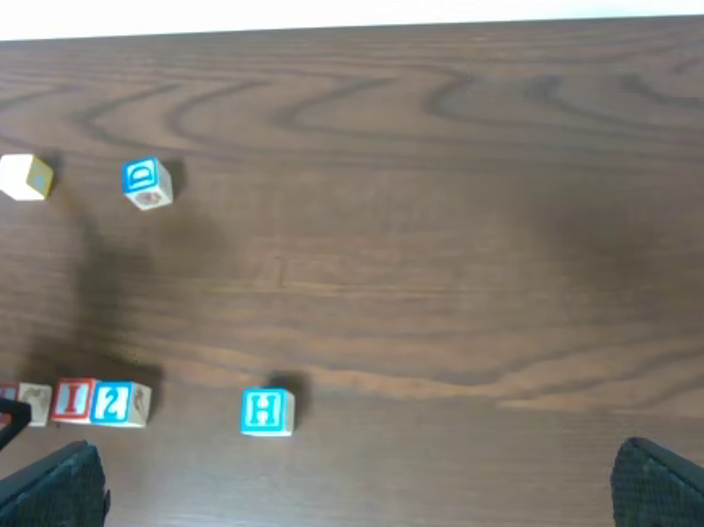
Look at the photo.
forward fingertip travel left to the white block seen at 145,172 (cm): 36.6
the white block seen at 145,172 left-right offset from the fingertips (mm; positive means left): 174
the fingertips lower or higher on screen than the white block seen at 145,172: lower
